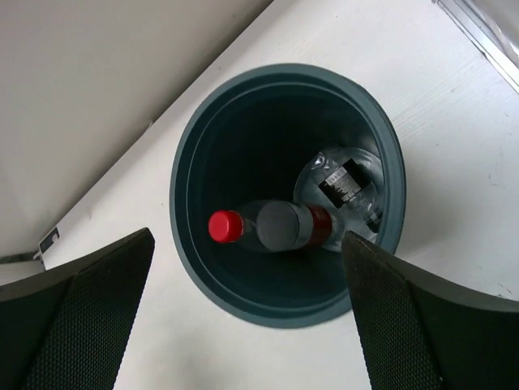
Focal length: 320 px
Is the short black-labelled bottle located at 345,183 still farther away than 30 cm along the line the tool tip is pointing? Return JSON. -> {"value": false}
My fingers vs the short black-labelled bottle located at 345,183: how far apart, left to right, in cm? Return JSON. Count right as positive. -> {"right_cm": 11.6}
